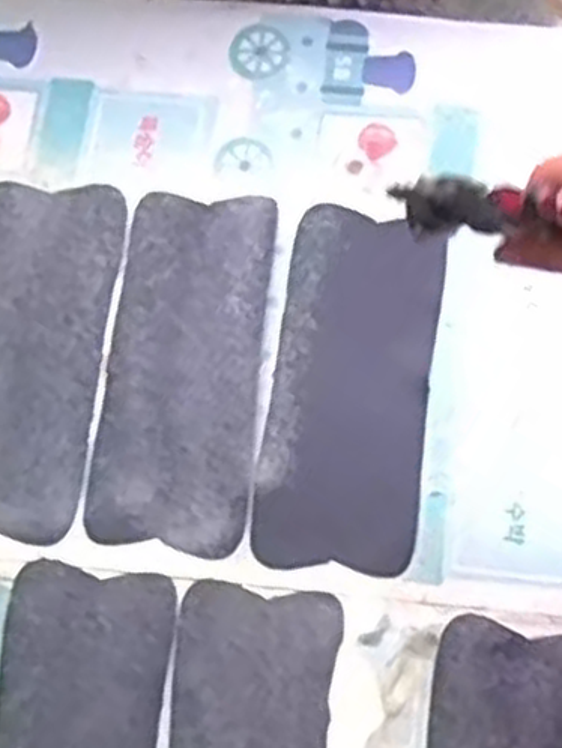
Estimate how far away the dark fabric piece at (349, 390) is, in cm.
66.7
